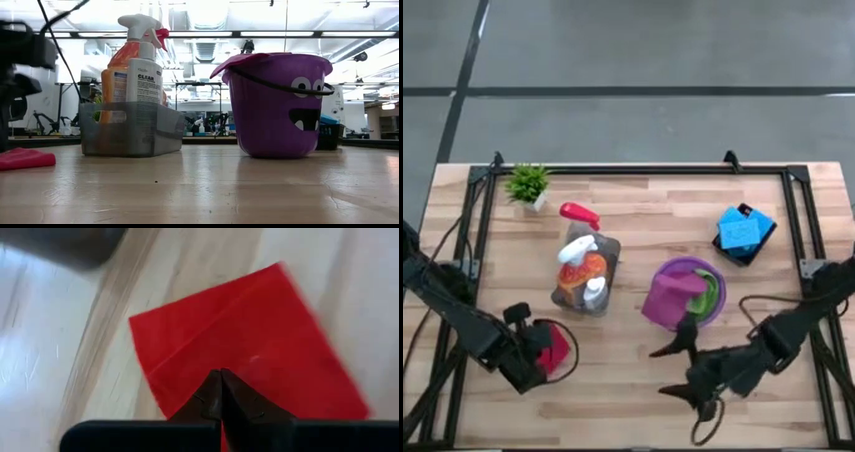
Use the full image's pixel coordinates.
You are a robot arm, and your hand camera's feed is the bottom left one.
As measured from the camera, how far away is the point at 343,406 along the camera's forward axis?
0.106m

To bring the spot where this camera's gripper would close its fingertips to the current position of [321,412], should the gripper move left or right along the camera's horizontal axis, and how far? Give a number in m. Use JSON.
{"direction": "right", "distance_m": 0.054}

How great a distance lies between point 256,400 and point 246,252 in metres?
0.089

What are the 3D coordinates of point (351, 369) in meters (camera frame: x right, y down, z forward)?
(0.086, 0.016, 0.114)

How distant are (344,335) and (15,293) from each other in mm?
207

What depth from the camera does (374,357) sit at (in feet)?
0.371

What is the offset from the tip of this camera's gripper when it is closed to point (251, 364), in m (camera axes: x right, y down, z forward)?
(0.017, -0.007, 0.002)

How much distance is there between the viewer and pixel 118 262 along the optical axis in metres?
0.125

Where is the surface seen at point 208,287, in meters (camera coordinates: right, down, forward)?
(0.005, -0.033, 0.121)

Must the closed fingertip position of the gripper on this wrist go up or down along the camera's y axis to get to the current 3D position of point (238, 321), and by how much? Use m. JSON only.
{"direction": "up", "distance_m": 0.031}

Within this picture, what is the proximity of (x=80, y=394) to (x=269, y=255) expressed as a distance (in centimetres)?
14.5

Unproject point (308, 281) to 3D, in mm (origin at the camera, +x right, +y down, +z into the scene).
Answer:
(62, -35, 116)

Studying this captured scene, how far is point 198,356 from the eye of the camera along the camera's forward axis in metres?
0.114

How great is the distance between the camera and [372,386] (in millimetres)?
113

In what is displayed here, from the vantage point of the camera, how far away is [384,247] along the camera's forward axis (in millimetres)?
113

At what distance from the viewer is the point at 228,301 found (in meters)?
0.117

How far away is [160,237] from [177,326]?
0.057 m

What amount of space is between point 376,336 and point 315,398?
5.2cm

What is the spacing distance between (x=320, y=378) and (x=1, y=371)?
19.8 cm

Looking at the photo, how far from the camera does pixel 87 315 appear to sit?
12.7 centimetres

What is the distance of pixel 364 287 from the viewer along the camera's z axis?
113 mm

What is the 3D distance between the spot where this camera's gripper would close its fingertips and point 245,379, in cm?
1.4
